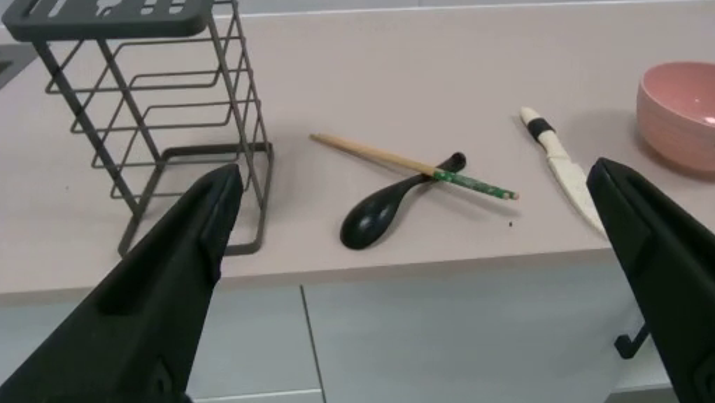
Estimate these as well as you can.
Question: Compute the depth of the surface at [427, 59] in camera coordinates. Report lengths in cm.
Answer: 67.5

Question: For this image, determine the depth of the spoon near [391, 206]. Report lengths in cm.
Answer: 39.7

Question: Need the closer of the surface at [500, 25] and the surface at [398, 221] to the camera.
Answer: surface at [398, 221]

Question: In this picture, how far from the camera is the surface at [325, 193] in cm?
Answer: 45.0

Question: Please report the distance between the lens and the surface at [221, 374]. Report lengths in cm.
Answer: 50.5

